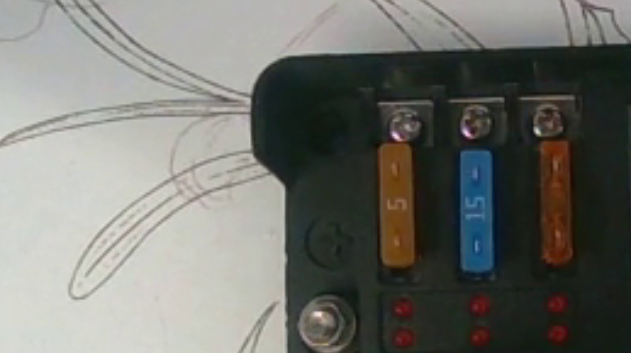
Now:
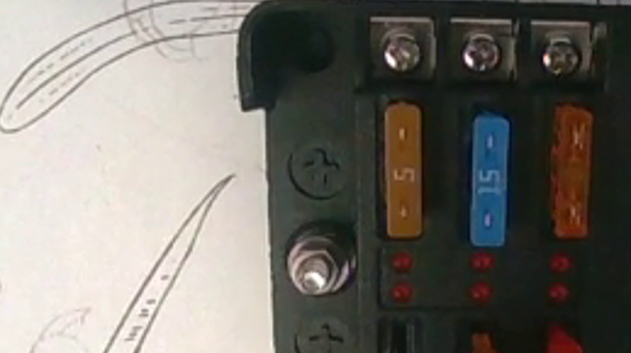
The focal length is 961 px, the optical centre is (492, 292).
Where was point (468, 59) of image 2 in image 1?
[465, 130]
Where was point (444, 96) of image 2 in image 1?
[440, 153]
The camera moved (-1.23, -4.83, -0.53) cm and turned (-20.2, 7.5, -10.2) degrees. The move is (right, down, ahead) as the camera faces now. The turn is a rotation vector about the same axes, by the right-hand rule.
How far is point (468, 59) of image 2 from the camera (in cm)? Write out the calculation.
In image 1: (465, 130)
Lens distortion: small
Without the rotation = (465, 130) rotated by (20.2, -7.5, 10.2) degrees = (392, -275)
Disparity in y = -275 - 59 = -334 px
Pixels from centre = -275 - 292 = -567 px
Depth = (focal length × move down - pixels from centre × move ahead) / disparity = (961 × (-4.83) - (-567) × (-0.53)) / (-334) = (-4641.63 - 300.51) / (-334) = -4942.14 / (-334) = 14.8 cm
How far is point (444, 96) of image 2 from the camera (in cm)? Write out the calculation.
In image 1: (440, 153)
Lens distortion: small
Without the rotation = (440, 153) rotated by (20.2, -7.5, 10.2) degrees = (359, -253)
Disparity in y = -253 - 96 = -349 px
Pixels from centre = -253 - 292 = -545 px
Depth = (focal length × move down - pixels from centre × move ahead) / disparity = (961 × (-4.83) - (-545) × (-0.53)) / (-349) = (-4641.63 - 288.85) / (-349) = -4930.48 / (-349) = 14.1 cm
